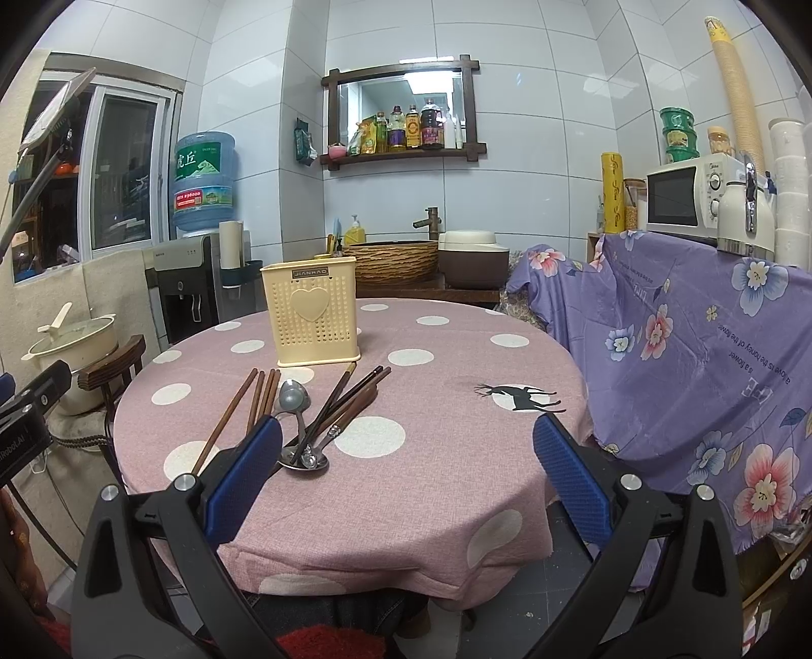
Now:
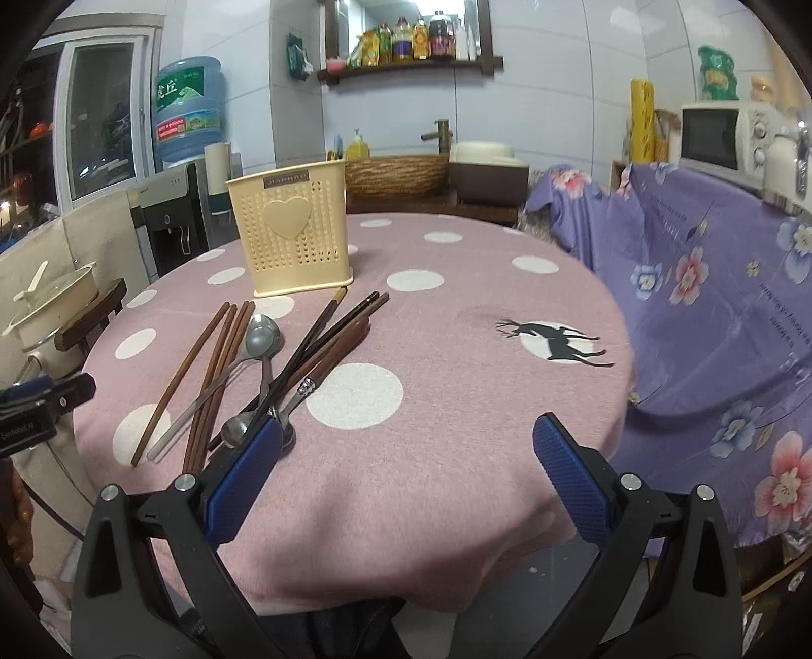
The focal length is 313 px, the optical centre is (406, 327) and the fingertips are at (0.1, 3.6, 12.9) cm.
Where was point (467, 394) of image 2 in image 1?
[451, 435]
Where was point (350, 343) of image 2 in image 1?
[364, 402]
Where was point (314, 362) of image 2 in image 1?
[338, 414]
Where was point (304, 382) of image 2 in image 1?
[332, 428]
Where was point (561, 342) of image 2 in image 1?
[524, 398]
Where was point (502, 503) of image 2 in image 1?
[477, 498]
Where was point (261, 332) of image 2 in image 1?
[292, 393]
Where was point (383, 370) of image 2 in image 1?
[390, 421]
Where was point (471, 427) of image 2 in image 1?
[454, 455]
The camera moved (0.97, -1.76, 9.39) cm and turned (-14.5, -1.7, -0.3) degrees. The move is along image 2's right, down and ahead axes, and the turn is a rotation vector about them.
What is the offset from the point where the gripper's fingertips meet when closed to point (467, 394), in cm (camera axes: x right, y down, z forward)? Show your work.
In image 1: (451, 435)
Lens distortion: too large to triangulate
Depth by eye ~ 21.6 cm
Right of the camera ~ 4.3 cm
Down from the camera ~ 4.8 cm
From the fingertips = (right, down, depth) - fingertips = (4.3, 4.8, 21.6) - (0.1, 3.6, 12.9) = (4.2, 1.2, 8.7) cm
Between the fingers? no
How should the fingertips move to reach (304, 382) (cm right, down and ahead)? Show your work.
In image 1: (332, 428)
Lens distortion: small
With the camera's turn undone = (332, 428) rotated by (14.5, 1.7, 0.3) degrees = (345, 345)
Parallax in x = 345 - 304 = 41 px
Pixels from centre = 345 - 406 = -61 px
Depth = (focal length * move right - pixels from centre * move ahead) / parallax = (313 * 0.97 - (-61) * 9.39) / 41 = (303.61 - (-572.79)) / 41 = 876.4 / 41 = 21.4 cm
Right of the camera ~ -7.4 cm
Down from the camera ~ 3.9 cm
From the fingertips = (right, down, depth) - fingertips = (-7.4, 3.9, 21.4) - (0.1, 3.6, 12.9) = (-7.5, 0.3, 8.5) cm
Between the fingers? no
